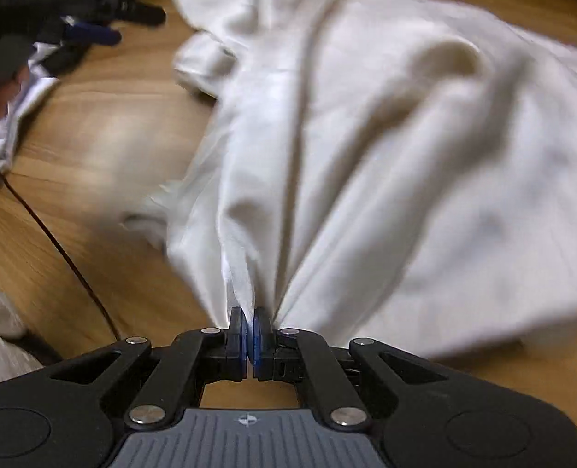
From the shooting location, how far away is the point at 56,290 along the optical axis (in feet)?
1.05

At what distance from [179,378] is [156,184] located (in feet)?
0.91

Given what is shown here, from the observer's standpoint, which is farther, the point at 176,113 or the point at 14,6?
the point at 176,113

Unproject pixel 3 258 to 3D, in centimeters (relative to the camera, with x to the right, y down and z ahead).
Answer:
(-40.8, 3.7, 37.4)

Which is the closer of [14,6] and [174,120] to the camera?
[14,6]

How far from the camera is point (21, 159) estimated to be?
43.3cm

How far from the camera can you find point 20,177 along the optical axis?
419 mm

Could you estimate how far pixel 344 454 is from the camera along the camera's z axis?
4.6 centimetres

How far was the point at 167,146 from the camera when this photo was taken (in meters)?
0.33

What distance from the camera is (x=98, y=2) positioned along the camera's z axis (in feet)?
0.52

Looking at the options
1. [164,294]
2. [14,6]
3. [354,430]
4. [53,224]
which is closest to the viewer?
[354,430]

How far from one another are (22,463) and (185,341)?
58 mm

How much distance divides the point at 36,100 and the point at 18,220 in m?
0.24

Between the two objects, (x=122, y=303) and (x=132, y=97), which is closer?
(x=122, y=303)

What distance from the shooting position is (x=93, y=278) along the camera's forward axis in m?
0.31

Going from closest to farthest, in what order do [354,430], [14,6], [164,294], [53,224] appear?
[354,430] → [14,6] → [164,294] → [53,224]

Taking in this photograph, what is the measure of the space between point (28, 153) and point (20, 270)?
20.8 cm

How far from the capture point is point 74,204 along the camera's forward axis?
35.1cm

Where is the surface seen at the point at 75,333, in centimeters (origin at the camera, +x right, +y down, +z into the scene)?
(-21.5, 10.4, 29.5)

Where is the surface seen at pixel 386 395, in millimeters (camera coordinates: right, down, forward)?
(22, 34, 66)

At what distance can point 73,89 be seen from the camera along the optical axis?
0.44 meters

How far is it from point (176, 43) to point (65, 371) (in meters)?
0.44

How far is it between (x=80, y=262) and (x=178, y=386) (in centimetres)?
32.2
